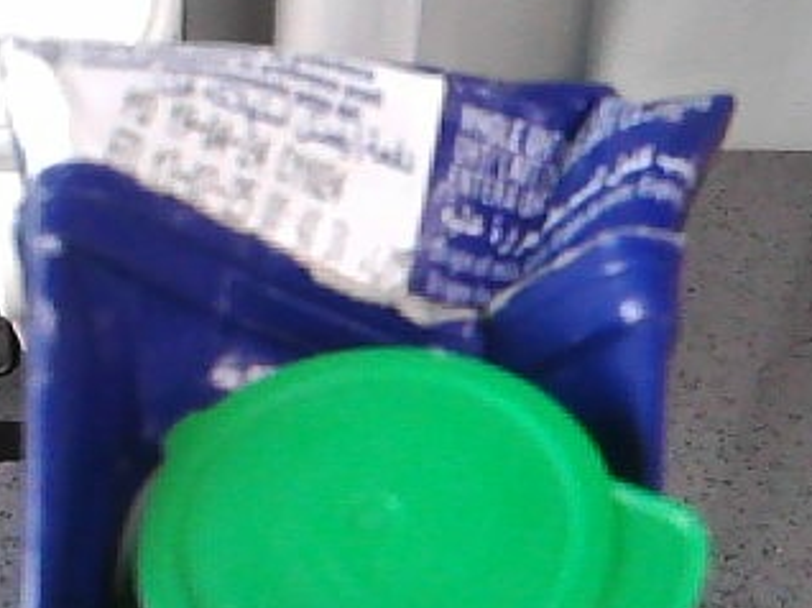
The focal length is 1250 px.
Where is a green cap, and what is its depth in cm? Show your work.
Pixel: (399, 576)
Edge pixels: (136, 564), (703, 564)
Span in pixels = 703 - 136 = 567 px
Actual span ≈ 3.4 cm
Depth = focal length · actual span / span in pixels = 1250 · 3.4 / 567 = 7.5 cm
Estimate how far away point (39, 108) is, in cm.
8.6
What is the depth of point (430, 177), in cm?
9.3
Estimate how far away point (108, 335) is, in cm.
7.9
